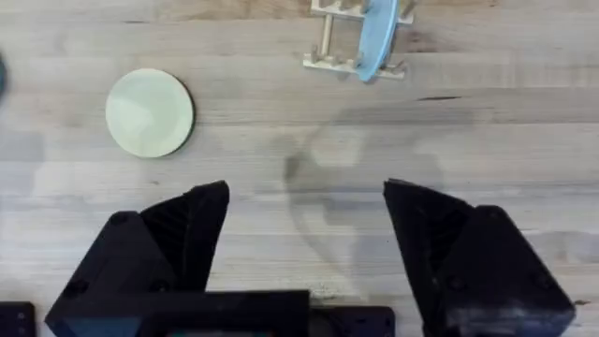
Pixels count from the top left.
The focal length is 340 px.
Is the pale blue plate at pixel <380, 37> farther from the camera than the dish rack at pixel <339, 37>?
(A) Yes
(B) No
(B) No

